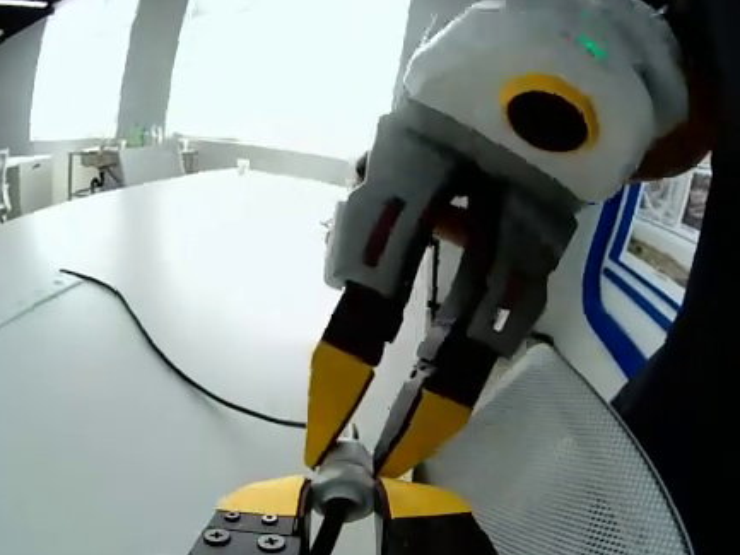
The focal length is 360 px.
The spot at pixel (219,46) is how far from the camera (inches)? Leave out the unit.

90.1

From the camera, how far is the spot at pixel (88,344) (inches)? Leave out the unit.

13.6

Tell me: the spot at pixel (484,455) or the spot at pixel (291,43), which is nearer the camera?

spot at pixel (484,455)

Which one's further back, the spot at pixel (469,96) or the spot at pixel (431,209)?

spot at pixel (431,209)

